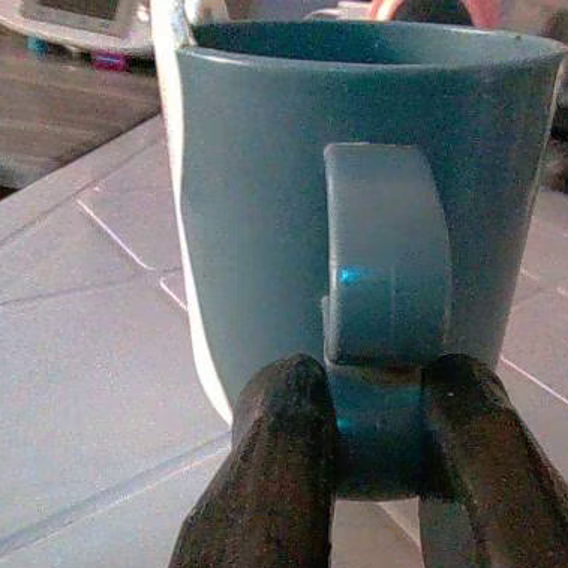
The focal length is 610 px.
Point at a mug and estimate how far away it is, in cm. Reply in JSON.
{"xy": [355, 161], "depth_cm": 9.3}
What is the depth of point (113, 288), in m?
0.251
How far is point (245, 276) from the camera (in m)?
0.118
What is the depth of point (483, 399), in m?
0.079
